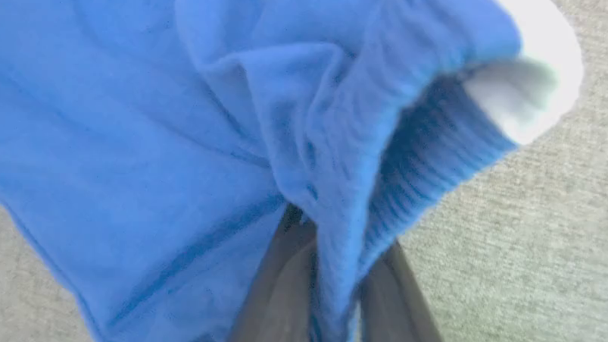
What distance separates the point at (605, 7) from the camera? It's roughly 10.0 centimetres from the lens.
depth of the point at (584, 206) Its depth is about 9.9 centimetres.
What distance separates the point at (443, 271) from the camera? Close to 10.5 centimetres.
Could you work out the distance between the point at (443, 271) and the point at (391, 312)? About 4.7 centimetres, straight-line.
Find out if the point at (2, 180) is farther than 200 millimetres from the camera No
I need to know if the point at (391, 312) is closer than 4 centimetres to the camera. No
